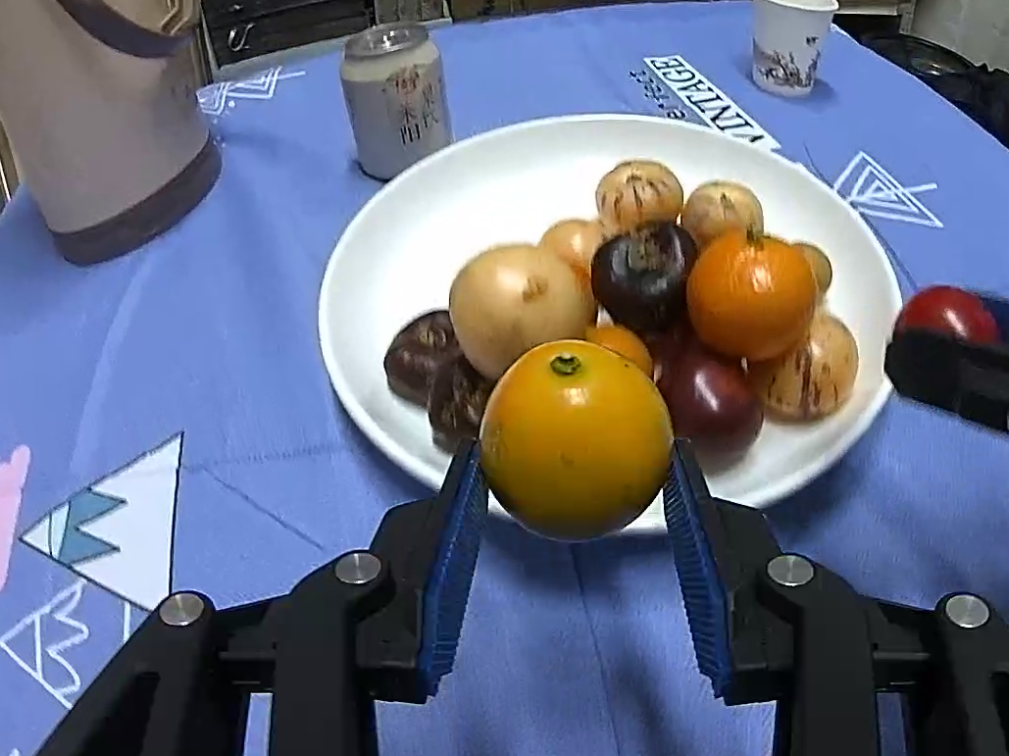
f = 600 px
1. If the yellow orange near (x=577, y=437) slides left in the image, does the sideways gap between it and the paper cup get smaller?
no
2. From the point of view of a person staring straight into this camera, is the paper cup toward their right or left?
left
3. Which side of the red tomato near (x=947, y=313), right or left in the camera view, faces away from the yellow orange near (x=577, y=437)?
right
